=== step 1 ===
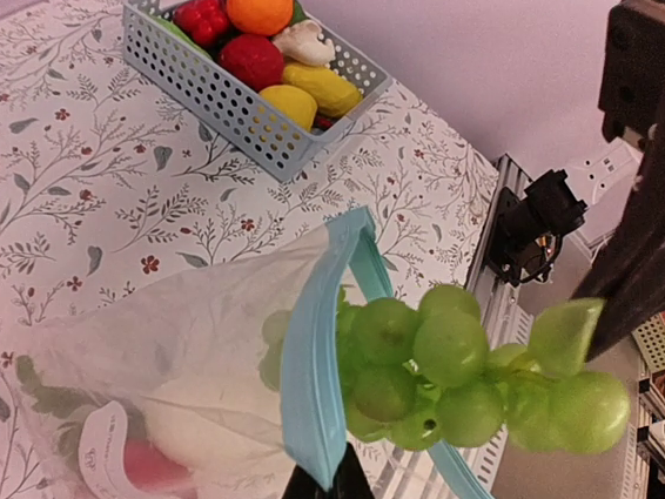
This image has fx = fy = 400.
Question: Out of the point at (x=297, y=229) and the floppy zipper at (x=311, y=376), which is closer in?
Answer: floppy zipper at (x=311, y=376)

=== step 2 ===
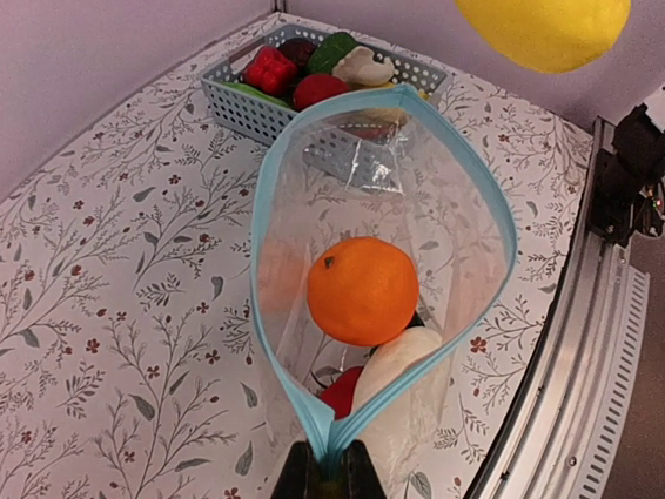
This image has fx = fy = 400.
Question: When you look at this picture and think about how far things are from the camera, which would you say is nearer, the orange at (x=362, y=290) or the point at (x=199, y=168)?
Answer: orange at (x=362, y=290)

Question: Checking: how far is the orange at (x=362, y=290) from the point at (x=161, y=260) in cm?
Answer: 27.5

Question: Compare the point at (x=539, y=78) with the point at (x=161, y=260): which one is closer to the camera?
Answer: point at (x=161, y=260)

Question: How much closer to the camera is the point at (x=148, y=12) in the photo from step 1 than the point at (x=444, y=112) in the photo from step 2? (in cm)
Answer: 19.7

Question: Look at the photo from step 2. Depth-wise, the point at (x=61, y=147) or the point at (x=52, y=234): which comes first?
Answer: point at (x=52, y=234)

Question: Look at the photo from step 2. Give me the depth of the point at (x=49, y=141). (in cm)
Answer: 51.8

